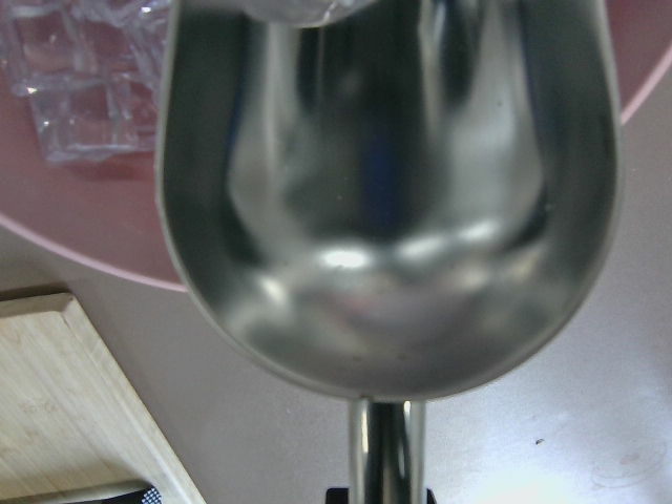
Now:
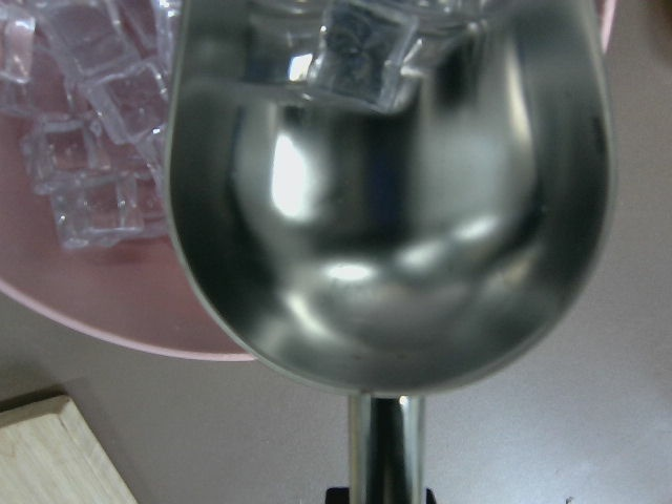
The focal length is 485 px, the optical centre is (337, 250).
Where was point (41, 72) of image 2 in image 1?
out of view
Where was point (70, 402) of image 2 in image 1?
[74, 300]
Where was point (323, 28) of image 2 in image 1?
out of view
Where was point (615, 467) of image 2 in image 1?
[590, 421]
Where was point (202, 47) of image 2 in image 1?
out of view
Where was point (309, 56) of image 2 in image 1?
out of view
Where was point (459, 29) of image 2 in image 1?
out of view
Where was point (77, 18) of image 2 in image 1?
out of view
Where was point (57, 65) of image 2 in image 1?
out of view
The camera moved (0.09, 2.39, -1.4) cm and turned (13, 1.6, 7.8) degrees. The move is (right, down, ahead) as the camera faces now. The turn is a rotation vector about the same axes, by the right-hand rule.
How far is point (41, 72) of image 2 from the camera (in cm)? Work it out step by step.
Same point in image 1: out of view, so can't triangulate
Estimated depth ≈ 15.7 cm
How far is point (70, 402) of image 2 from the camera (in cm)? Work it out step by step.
Same point in image 1: (74, 300)
Lens distortion: small
Without the rotation = (74, 300) rotated by (-13, -1.6, -7.8) degrees = (57, 457)
Shift in y = 457 − 402 = 55 px
Pixels from centre = 457 − 250 = 207 px
Depth = (focal length × move down − pixels from centre × move ahead) / shift = (485 × 2.39 − 207 × (-1.4)) / 55 = (1159.15 − (-289.8)) / 55 = 1448.95 / 55 = 26.3 cm
